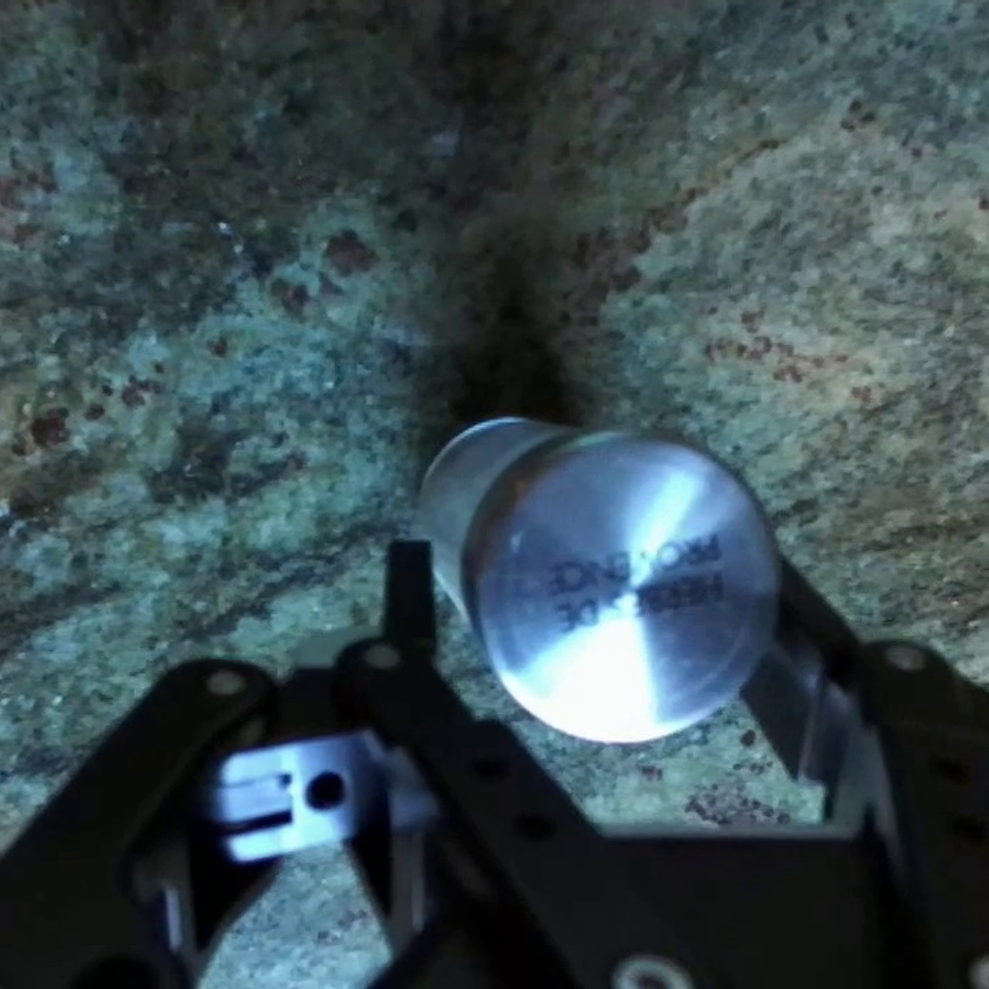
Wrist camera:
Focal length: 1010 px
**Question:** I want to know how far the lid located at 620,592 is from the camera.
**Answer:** 138 millimeters

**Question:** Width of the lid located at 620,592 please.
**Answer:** 43 millimeters

